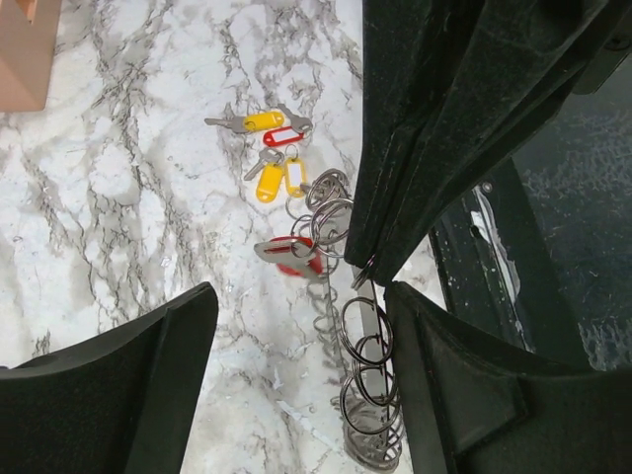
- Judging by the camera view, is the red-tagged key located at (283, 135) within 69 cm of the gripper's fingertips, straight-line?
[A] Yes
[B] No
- A
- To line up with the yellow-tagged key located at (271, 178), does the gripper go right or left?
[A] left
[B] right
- A
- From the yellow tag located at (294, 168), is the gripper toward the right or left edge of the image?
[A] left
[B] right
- B
